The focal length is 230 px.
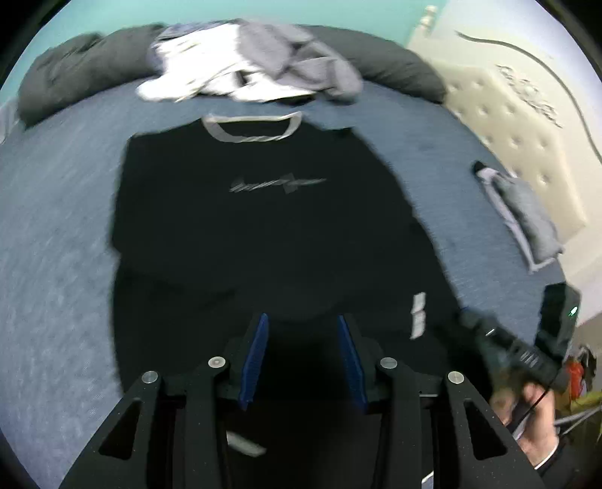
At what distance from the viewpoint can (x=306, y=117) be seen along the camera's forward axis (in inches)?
17.48

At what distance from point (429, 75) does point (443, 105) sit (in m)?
0.189

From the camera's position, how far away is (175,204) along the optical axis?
0.244 metres

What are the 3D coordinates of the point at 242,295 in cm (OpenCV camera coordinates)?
(-6.0, 4.1, 22.3)

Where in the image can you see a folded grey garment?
[523, 211]

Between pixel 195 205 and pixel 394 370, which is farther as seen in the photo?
pixel 195 205

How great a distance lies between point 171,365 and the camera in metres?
0.173

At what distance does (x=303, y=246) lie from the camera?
0.266m

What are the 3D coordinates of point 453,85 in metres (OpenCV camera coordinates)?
(0.722, -0.810, 0.697)

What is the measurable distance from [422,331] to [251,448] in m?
0.234

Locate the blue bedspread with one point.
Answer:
(57, 211)

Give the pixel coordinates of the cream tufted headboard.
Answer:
(527, 124)

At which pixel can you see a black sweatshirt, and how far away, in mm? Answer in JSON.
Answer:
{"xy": [256, 211], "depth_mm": 275}

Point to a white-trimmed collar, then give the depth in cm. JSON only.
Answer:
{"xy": [252, 130], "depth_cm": 35.9}

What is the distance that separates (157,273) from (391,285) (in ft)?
0.874

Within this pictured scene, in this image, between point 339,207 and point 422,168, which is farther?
point 422,168

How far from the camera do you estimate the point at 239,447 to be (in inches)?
5.94

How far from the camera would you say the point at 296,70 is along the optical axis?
455 mm

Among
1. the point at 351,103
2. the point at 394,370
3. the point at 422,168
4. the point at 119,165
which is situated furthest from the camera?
the point at 351,103

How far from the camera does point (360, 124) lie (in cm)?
48.9

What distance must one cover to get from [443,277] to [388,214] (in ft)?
0.430

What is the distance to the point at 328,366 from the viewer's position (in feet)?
0.685
